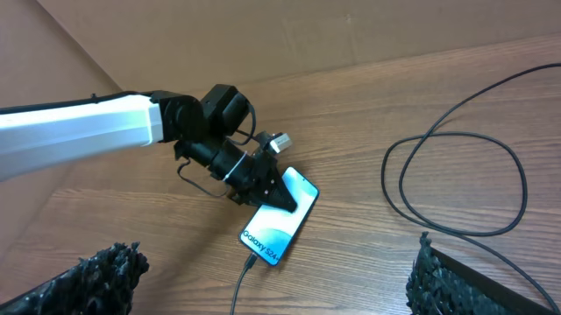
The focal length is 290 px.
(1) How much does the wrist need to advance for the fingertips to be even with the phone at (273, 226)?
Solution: 11.7 in
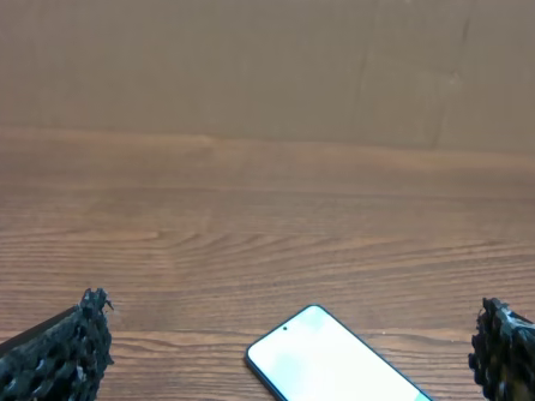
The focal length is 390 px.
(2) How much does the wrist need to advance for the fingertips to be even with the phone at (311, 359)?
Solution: 4.8 in
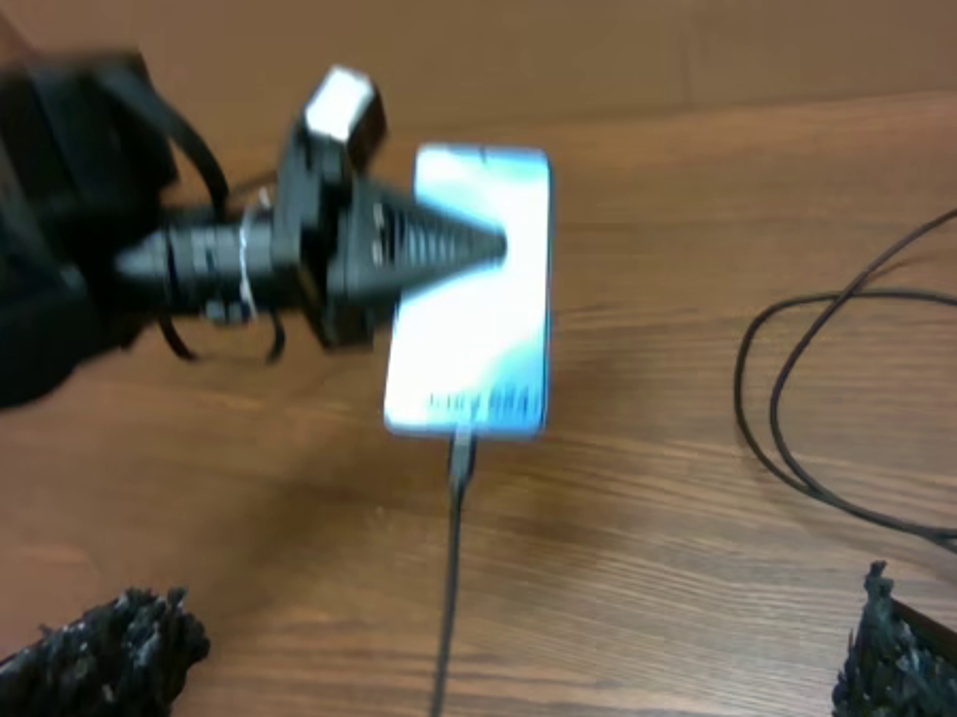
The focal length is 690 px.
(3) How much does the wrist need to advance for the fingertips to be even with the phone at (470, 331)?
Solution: 9.4 in
